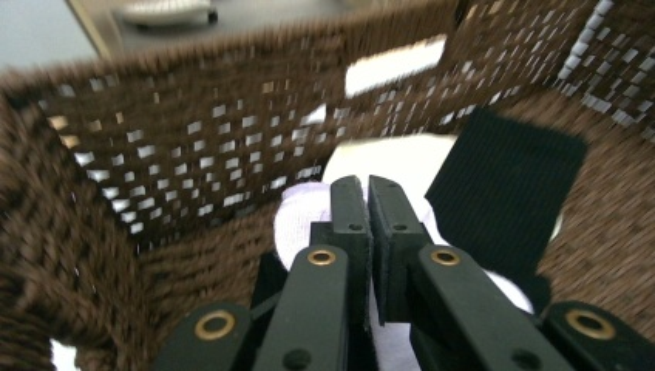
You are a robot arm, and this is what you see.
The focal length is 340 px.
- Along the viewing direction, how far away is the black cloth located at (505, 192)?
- 197 millimetres from the camera.
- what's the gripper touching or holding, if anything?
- looks like the pale lilac cloth
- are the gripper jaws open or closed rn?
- closed, or nearly so
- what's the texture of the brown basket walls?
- open woven wicker
